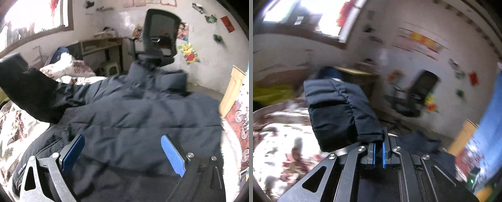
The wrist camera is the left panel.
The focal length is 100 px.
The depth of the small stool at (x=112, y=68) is 1.43 m.
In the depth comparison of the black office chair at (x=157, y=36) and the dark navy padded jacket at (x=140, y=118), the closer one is the dark navy padded jacket.
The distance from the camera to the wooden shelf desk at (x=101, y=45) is 0.97 m.
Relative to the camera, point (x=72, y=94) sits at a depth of 0.34 m.
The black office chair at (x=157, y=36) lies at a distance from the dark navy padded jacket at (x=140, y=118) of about 0.84 m.
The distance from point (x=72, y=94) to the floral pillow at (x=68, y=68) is 0.32 m.
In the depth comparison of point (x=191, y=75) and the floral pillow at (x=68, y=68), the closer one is the floral pillow at (x=68, y=68).
